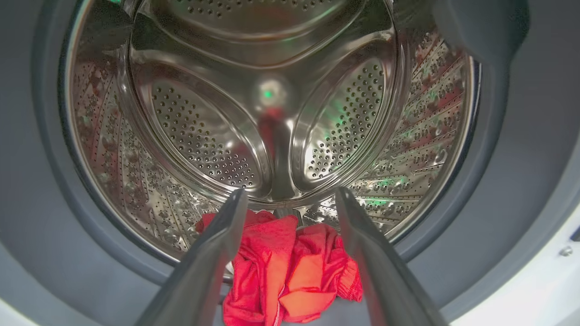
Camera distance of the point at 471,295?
14.4 cm.
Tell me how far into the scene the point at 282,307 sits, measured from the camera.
19.3 cm.
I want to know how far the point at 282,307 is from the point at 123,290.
13.2 cm.
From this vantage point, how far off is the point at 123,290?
17.3 cm.
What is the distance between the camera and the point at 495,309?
16.7 cm.
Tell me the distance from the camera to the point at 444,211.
16.3 cm.
